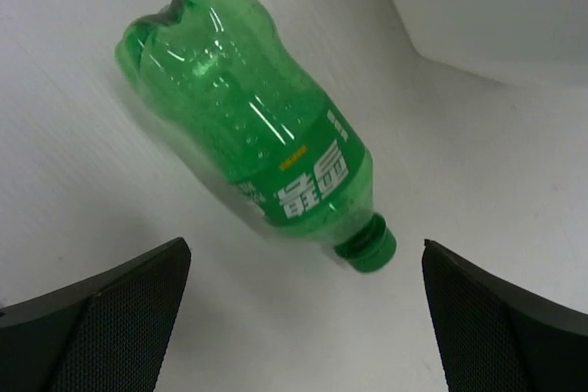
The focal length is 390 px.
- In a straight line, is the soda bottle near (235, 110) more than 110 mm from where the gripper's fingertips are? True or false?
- false
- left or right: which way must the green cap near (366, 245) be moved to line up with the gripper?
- left
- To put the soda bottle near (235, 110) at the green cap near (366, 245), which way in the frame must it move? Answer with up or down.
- down
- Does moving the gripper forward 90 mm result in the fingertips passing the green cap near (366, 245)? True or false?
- true
